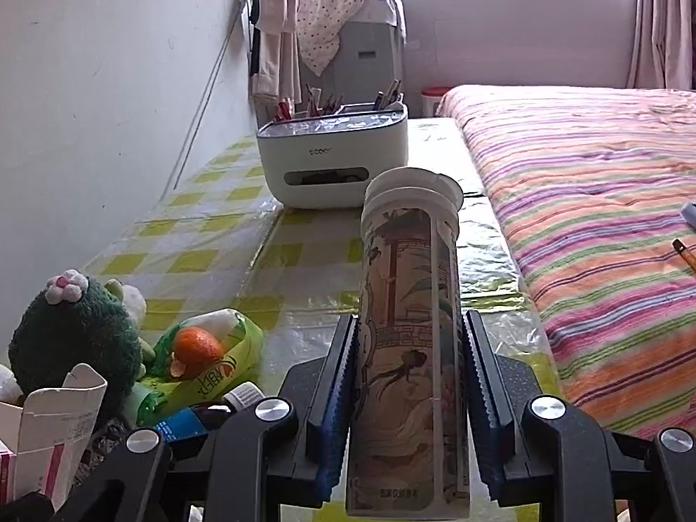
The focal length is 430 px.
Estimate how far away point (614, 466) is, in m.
0.064
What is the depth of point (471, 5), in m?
2.446
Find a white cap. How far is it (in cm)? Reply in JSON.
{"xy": [411, 191], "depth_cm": 13.1}
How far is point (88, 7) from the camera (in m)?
0.663
